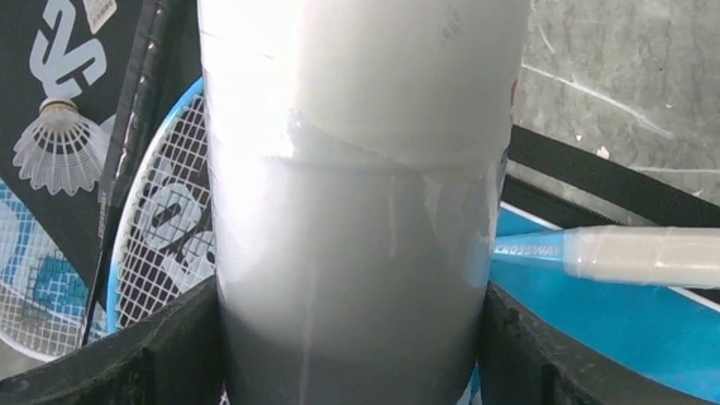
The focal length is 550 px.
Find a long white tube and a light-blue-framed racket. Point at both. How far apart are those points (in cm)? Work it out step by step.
Long white tube: at (366, 8), depth ≈ 8.1 cm
Light-blue-framed racket: at (165, 238), depth ≈ 36.3 cm
Difference across the image ≈ 14.6 cm
Depth difference = 36.3 − 8.1 = 28.2 cm
Total distance = √(difference across the image² + depth difference²) = √(14.6² + 28.2²) = 31.8 cm
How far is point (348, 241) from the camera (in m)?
0.095
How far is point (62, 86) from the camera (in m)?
0.444
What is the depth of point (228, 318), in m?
0.117
